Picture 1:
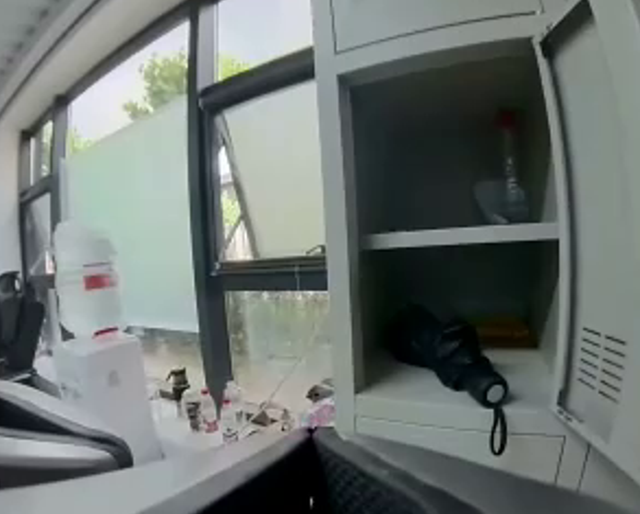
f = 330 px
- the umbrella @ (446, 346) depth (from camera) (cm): 41.8
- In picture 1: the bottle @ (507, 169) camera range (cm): 56.7
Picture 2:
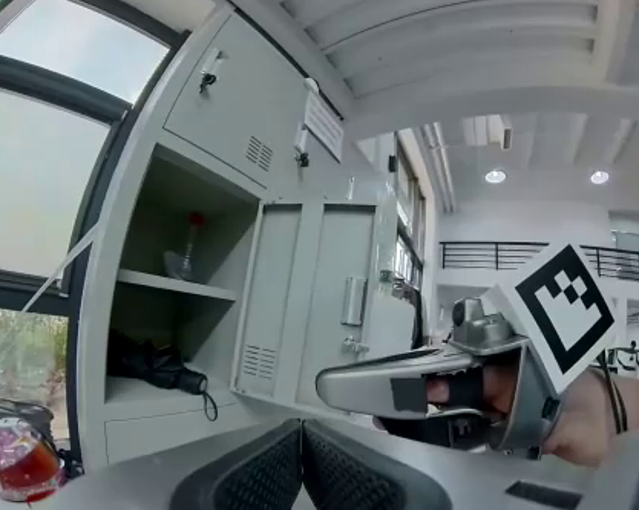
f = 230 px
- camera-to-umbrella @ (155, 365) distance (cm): 33.0
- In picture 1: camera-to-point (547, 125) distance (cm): 38.5
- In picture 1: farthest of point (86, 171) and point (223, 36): point (86, 171)
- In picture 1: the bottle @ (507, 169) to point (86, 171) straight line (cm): 259.9
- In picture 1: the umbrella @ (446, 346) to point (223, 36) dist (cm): 177.4
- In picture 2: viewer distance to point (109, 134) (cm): 73.9
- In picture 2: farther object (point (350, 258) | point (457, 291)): point (457, 291)
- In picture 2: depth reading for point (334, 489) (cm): 6.1
